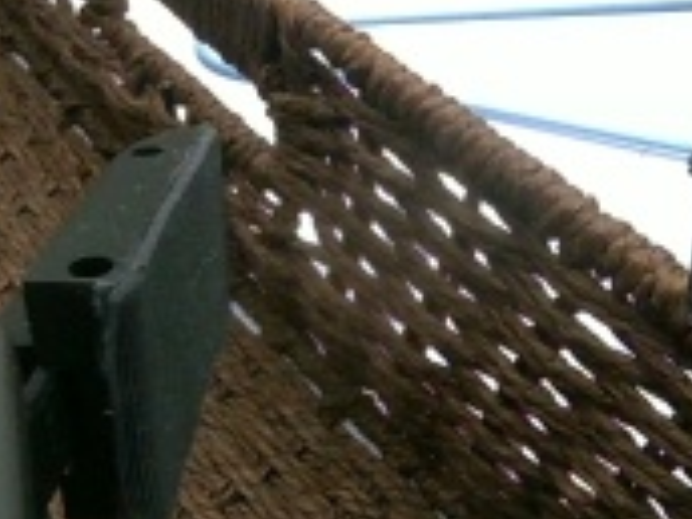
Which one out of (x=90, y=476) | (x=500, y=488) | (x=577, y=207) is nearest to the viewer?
(x=90, y=476)

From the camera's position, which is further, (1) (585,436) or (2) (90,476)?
(1) (585,436)

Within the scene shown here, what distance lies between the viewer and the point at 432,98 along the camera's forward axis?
0.538 feet

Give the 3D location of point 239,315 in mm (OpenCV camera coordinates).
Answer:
(-32, 17, 270)

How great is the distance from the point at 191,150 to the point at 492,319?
0.286ft

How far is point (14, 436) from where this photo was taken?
0.068 m

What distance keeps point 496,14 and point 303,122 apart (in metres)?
0.207

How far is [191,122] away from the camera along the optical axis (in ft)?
0.804

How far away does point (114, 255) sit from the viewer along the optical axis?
0.274ft

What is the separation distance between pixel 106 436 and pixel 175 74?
0.183 meters

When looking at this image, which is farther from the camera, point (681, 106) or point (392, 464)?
point (681, 106)

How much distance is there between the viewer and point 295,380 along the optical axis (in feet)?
0.831

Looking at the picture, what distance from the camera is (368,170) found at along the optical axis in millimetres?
189

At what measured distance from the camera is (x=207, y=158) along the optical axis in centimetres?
10.6

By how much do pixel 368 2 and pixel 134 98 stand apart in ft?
0.495

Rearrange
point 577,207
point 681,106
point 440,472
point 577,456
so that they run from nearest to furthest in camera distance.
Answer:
point 577,207 < point 577,456 < point 440,472 < point 681,106

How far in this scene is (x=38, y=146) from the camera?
0.311m

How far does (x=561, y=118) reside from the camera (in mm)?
334

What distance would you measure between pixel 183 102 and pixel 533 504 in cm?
14.4

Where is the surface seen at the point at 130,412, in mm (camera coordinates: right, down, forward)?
(-20, 14, 83)

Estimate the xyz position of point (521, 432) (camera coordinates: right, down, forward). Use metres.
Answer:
(0.036, 0.036, 0.179)

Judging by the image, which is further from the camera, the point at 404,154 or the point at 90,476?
the point at 404,154

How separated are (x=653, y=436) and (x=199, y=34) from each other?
141 mm
